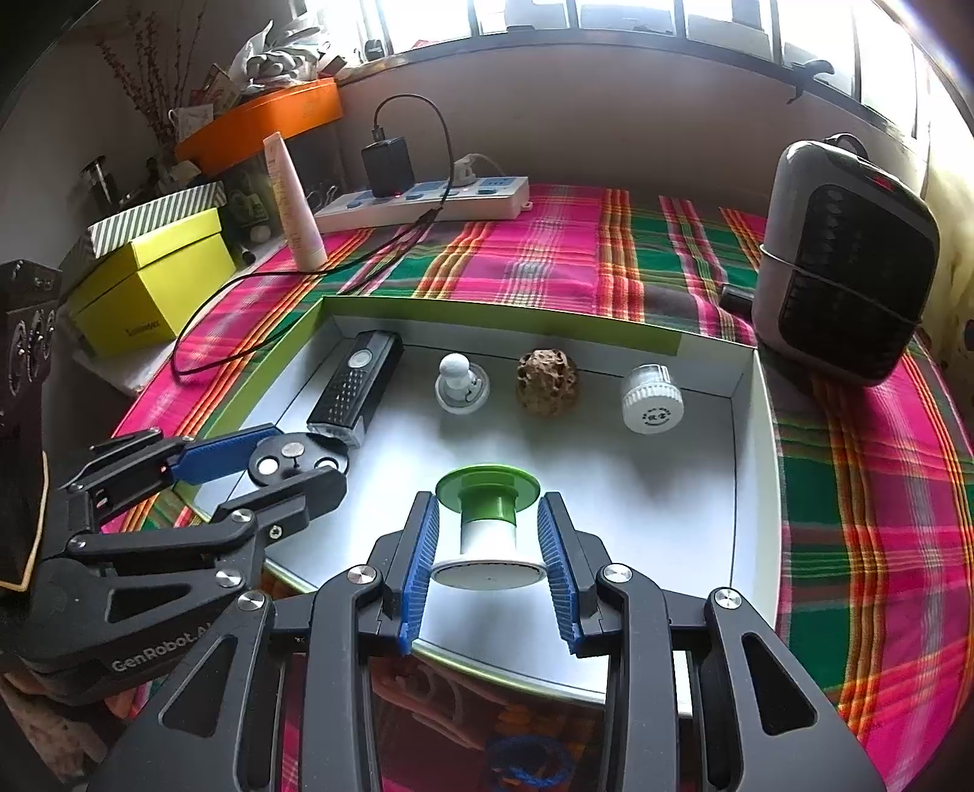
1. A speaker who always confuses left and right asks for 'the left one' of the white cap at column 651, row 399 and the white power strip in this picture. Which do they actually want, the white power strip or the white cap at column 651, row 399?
the white cap
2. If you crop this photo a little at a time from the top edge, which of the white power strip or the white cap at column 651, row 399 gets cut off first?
the white power strip
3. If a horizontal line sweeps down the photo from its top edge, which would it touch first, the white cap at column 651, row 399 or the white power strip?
the white power strip
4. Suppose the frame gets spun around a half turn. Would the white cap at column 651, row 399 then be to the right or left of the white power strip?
left
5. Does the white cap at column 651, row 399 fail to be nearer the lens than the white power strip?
no
